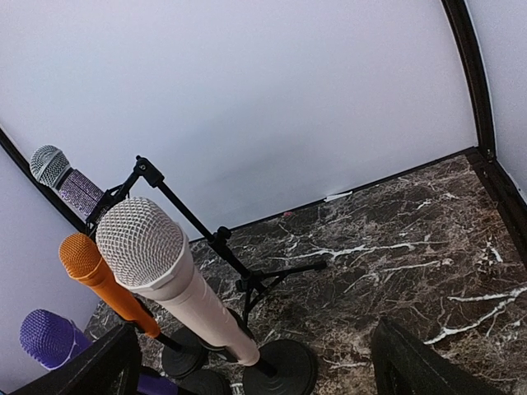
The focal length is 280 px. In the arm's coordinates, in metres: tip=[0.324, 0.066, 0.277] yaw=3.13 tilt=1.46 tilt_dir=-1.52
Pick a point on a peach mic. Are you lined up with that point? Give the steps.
Peach mic: at (165, 272)
Where the gripper would land, going straight down: below the picture
Offset right in the picture ≈ -0.047 m
Offset up in the picture ≈ 0.043 m
Picture right, in the arm's axes = (cos(yaw), sin(yaw)) = (cos(3.13), sin(3.13)) = (-1.000, 0.012)
Picture up, in the arm's axes = (-sin(yaw), cos(yaw)) = (-0.012, -1.000)
Move = offset right × picture right + offset up × picture up = -0.047 × (-1.000, 0.012) + 0.043 × (-0.012, -1.000) = (0.046, -0.044) m
New position = tip + move = (0.324, 0.066) + (0.046, -0.044) = (0.370, 0.022) m
Distance to move = √(0.046² + (-0.044)²) = 0.064 m
Lined up (within 0.02 m)? 0.064 ≥ 0.02, so no
